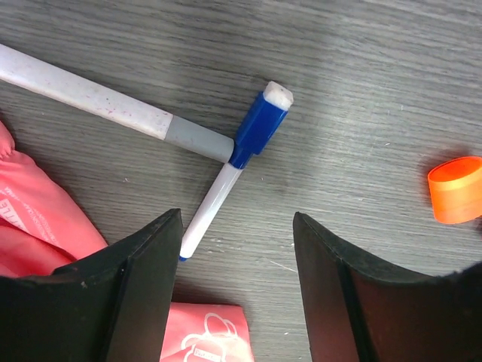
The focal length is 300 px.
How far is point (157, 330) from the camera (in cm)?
10.4
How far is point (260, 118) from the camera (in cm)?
12.5
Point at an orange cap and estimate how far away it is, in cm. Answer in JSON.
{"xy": [456, 180], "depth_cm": 14.4}
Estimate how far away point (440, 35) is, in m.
0.120
